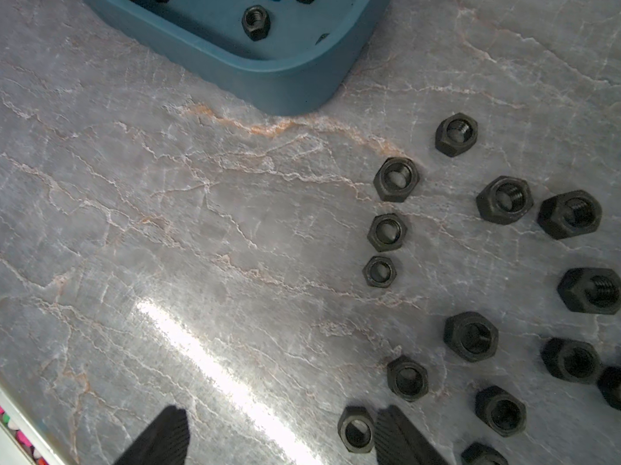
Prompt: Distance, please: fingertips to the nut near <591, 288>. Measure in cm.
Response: 19.1 centimetres

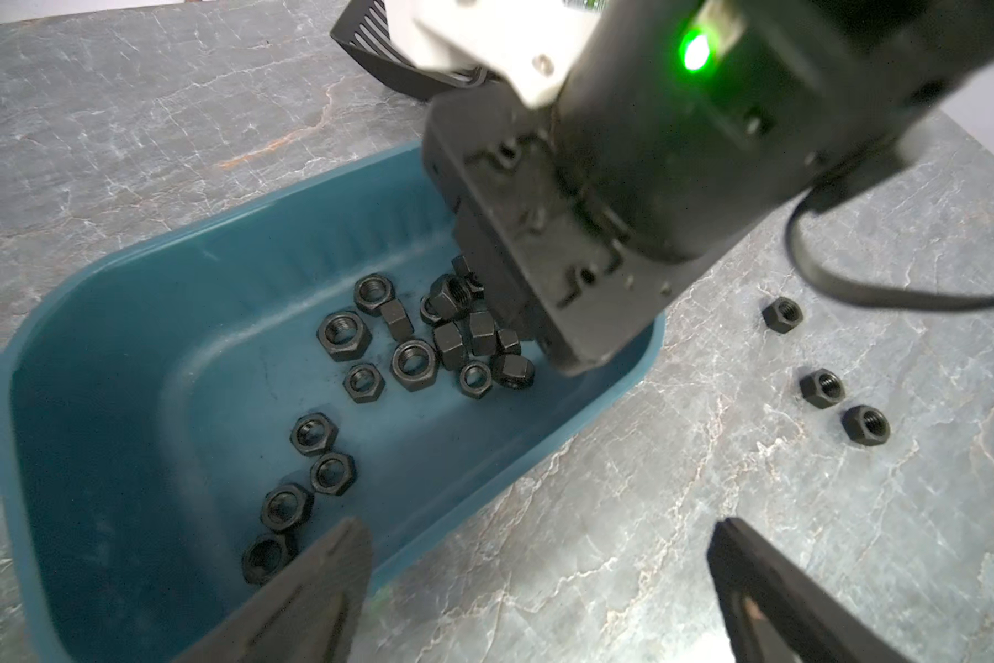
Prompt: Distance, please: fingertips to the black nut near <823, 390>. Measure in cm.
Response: 24.2 centimetres

